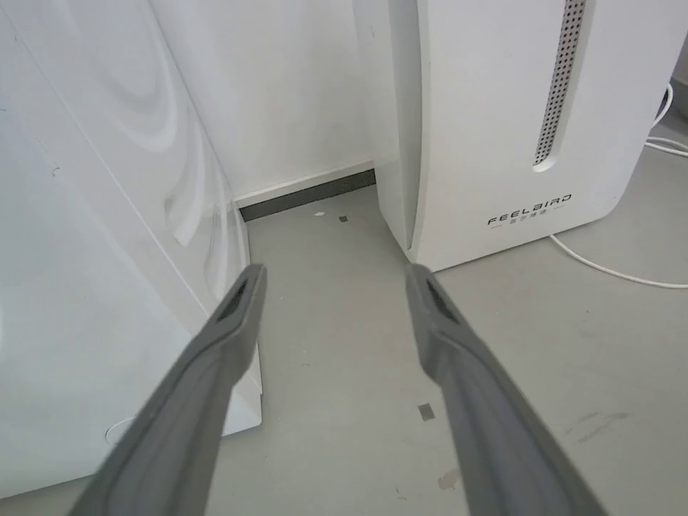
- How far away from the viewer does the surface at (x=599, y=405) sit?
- 44.4 centimetres
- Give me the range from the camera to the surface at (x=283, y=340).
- 59.8 centimetres
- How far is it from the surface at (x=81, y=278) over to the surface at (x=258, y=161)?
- 58.3 centimetres
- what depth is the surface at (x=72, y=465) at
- 42.2 centimetres
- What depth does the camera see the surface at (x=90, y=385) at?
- 32.6 centimetres
